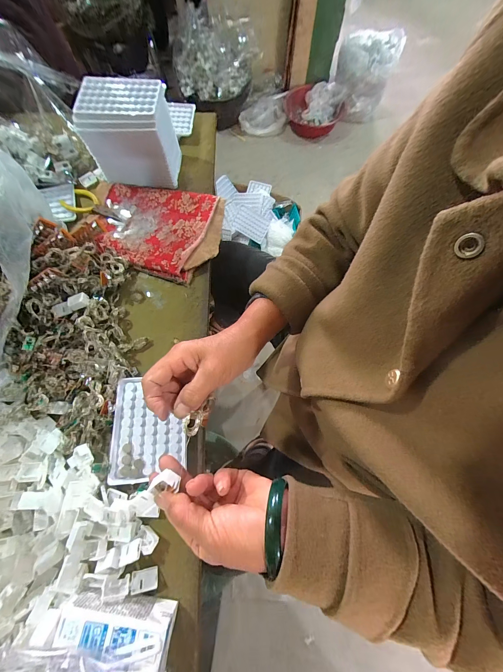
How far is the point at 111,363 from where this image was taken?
0.361 metres

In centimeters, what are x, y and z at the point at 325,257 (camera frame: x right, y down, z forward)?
(9.0, -9.4, 31.2)

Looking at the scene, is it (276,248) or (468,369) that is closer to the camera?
(468,369)

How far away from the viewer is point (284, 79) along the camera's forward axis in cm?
138.6

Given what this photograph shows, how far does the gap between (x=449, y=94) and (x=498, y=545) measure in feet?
0.825

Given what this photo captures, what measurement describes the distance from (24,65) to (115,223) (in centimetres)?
27.1

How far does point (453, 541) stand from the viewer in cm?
15.0

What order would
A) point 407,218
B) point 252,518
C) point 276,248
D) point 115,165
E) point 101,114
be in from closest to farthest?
point 407,218 < point 252,518 < point 101,114 < point 115,165 < point 276,248

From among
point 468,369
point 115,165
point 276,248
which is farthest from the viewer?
point 276,248

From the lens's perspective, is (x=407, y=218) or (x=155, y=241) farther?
(x=155, y=241)

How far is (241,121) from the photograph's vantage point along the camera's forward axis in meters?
1.443

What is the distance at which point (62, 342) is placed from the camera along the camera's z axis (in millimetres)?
363

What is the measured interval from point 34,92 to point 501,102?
0.659m

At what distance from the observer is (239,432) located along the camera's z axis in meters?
1.007

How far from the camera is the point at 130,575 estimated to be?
28.7 centimetres

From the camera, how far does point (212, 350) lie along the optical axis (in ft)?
0.856

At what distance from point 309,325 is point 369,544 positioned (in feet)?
0.655

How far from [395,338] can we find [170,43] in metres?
2.150

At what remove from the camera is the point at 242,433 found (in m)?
1.009

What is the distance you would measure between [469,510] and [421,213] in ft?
0.605

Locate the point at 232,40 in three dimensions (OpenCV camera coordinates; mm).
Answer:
(-91, -1434, 1253)

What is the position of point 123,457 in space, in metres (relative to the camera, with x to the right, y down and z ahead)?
(-0.160, 0.151, 0.320)

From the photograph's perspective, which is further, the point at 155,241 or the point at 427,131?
the point at 155,241
